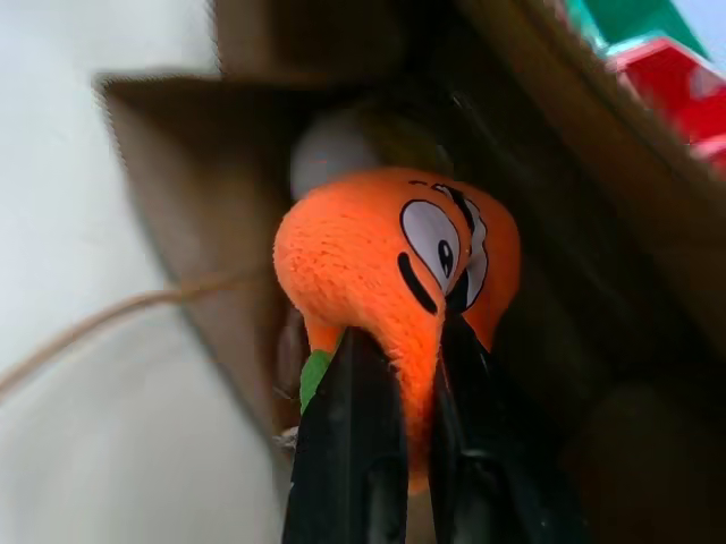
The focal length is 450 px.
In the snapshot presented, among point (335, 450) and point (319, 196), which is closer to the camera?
point (335, 450)

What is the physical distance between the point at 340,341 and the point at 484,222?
0.064 metres

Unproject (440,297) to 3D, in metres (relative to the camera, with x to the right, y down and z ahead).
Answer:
(0.015, 0.005, 0.079)

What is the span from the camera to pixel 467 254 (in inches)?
4.35

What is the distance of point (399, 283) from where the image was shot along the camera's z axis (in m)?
0.076

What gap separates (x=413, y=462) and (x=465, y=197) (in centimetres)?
7.2

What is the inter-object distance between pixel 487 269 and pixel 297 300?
5.8 centimetres

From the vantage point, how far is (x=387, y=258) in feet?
0.256

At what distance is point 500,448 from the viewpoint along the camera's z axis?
0.195 ft

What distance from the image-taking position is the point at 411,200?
9.4 cm

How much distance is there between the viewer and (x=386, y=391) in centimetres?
6.5

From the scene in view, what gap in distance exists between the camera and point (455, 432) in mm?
61

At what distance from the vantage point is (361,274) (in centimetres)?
7.6

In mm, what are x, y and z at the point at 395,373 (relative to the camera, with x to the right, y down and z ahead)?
(6, 16, 69)

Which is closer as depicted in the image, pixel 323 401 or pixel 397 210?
pixel 323 401

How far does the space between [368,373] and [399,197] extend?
4.1 cm

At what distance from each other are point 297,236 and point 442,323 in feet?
0.102

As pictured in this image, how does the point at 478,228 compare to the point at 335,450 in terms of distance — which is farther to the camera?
the point at 478,228

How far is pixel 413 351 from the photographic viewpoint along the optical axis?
7.0 centimetres

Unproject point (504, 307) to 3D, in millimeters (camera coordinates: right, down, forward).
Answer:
(41, 10, 126)
